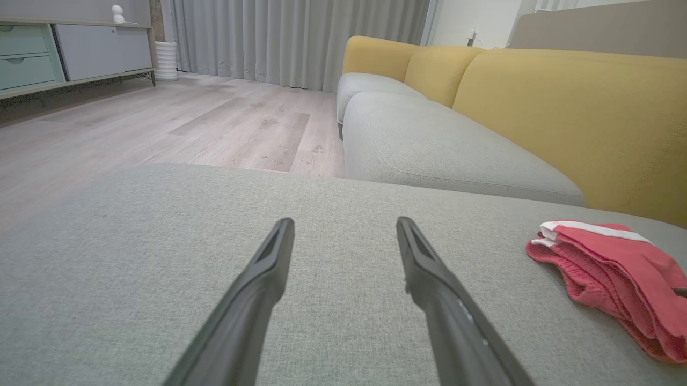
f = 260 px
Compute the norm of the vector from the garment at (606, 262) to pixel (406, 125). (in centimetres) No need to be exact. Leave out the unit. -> 67
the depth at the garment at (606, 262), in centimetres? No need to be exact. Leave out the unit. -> 21
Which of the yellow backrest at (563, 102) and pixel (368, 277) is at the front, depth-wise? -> pixel (368, 277)
